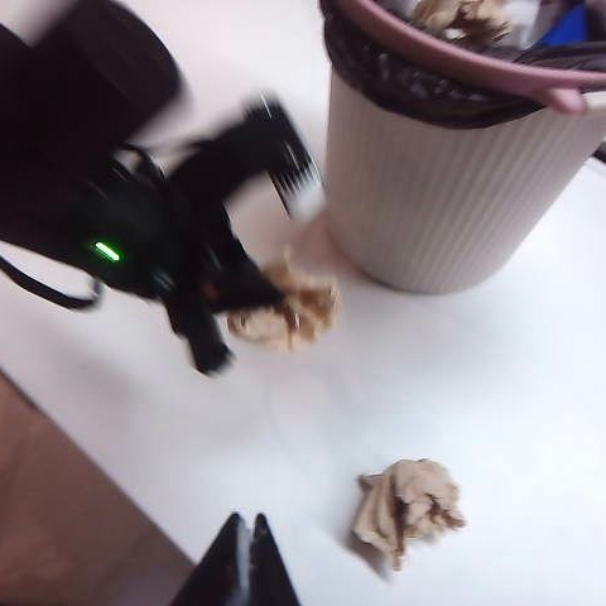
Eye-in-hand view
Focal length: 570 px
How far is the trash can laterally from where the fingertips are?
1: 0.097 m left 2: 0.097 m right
2
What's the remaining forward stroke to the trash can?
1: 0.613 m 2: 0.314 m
2
